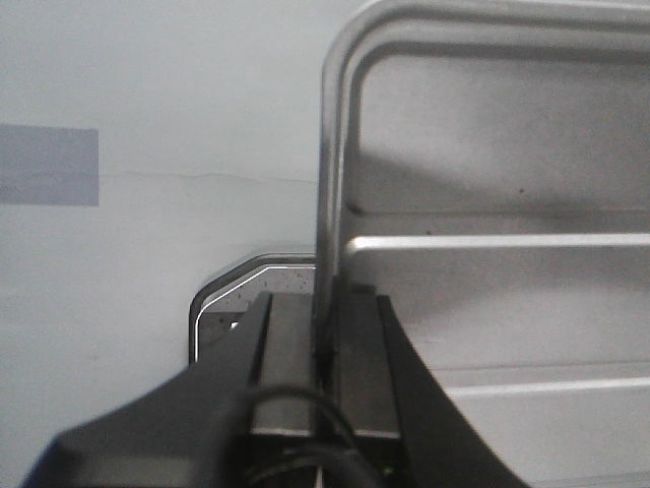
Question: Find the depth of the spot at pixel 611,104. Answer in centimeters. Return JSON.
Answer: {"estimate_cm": 13.7}

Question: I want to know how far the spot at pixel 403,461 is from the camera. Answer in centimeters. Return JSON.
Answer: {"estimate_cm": 6.9}

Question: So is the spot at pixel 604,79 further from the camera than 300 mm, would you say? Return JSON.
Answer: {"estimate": false}

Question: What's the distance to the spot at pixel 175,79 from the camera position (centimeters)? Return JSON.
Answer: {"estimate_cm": 86.9}

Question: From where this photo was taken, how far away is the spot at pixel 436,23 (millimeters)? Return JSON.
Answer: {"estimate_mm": 113}

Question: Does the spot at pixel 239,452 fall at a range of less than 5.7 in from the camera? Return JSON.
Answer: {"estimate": true}

